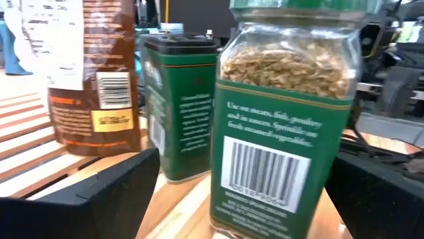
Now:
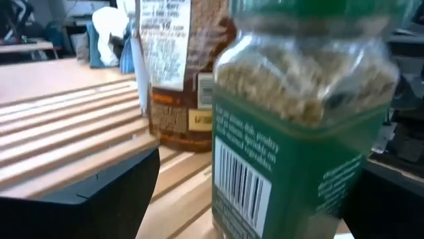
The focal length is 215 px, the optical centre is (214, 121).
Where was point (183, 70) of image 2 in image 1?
[82, 69]
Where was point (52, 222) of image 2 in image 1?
on the gripper
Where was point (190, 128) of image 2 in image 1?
[96, 130]
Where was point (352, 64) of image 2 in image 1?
moved
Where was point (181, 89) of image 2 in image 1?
[80, 89]
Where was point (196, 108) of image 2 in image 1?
[99, 109]
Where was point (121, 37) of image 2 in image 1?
hidden
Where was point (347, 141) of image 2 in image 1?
moved
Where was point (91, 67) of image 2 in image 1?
[7, 74]
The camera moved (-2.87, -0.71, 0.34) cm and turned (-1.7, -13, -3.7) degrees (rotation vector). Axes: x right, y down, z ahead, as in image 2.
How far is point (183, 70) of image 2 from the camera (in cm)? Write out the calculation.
Same point in image 1: (82, 69)
Lens distortion: small
With the camera's turn undone = (82, 69) rotated by (1.7, 13, 3.7) degrees = (144, 62)
Disparity in x = 144 − 183 = -39 px
Pixels from centre = 144 − 214 = -70 px
Depth = (focal length × move right − pixels from centre × move ahead) ÷ disparity = (215 × (-2.87) − (-70) × 0.34) ÷ (-39) = (-617.05 − (-23.8)) ÷ (-39) = -593.25 ÷ (-39) = 15.2 cm
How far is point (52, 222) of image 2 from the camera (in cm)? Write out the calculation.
Same point in image 1: it moves with the camera, so can't triangulate
Depth ≈ 4.7 cm
